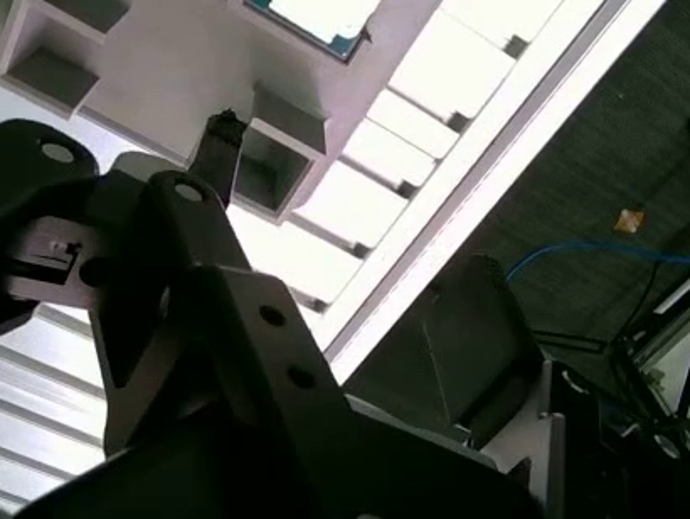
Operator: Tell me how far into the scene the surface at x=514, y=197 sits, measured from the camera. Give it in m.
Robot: 1.272 m
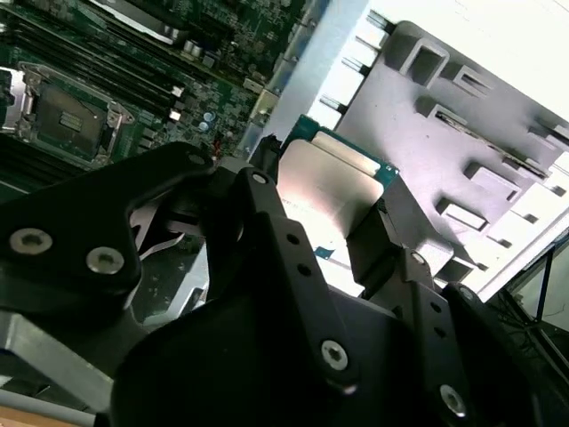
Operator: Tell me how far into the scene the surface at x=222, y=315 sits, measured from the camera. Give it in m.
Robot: 0.073 m
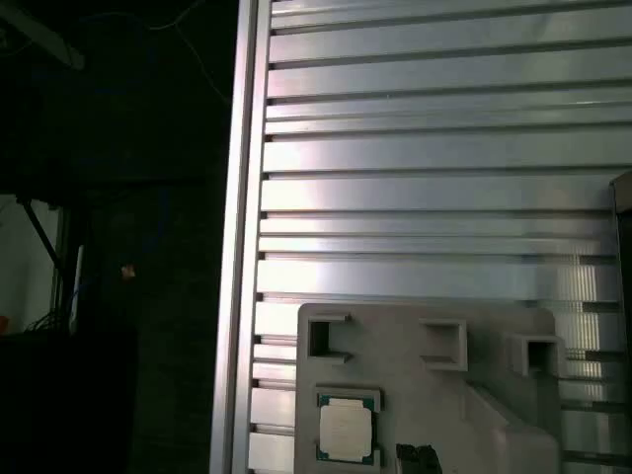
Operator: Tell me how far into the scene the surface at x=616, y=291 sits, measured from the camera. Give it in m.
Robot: 0.318 m
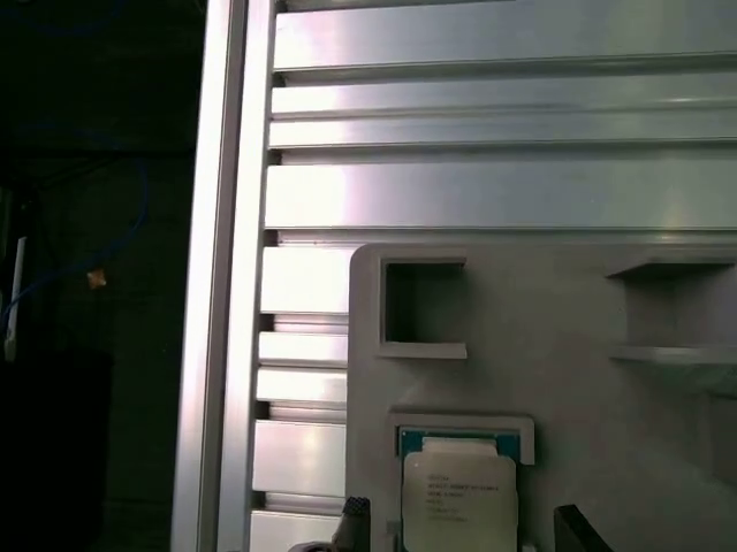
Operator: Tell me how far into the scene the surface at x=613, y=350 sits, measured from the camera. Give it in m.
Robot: 0.172 m
